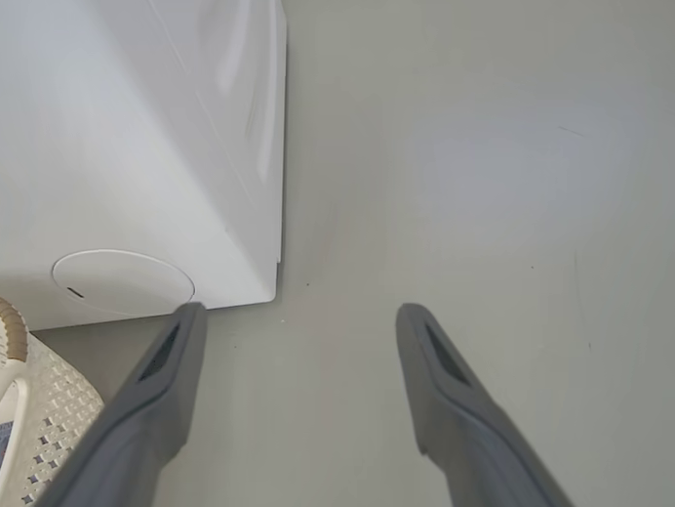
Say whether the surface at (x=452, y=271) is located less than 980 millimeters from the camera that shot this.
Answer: Yes.
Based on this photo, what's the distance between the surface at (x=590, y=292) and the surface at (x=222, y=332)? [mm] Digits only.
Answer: 285
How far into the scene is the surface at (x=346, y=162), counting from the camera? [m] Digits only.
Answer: 0.481
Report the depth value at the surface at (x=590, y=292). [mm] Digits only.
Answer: 371
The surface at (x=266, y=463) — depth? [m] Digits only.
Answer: 0.347
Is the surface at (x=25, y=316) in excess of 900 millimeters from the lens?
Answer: No.
